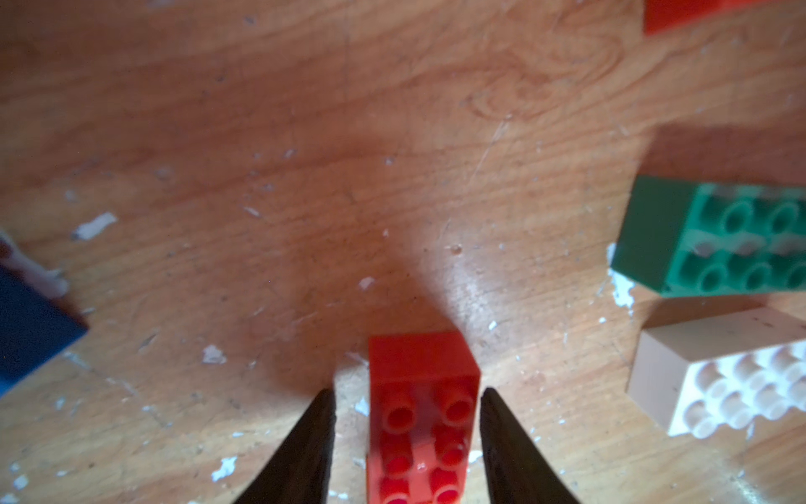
Laterally, the white plastic brick at [718, 370] lies away from the gripper tips by 11 cm to the right.
To aim the arm at the small red studded plastic brick at [423, 368], jog it 0 cm to the right and 2 cm up.
The end effector points straight at the dark green plastic brick at [709, 238] after shifting 9 cm to the right and 5 cm up.
Ignoring sideways offset, the dark green plastic brick at [709, 238] is ahead of the fingertips along the gripper's axis by 1 cm.
The camera sees the white plastic brick at [718, 370] at a depth of 10 cm.
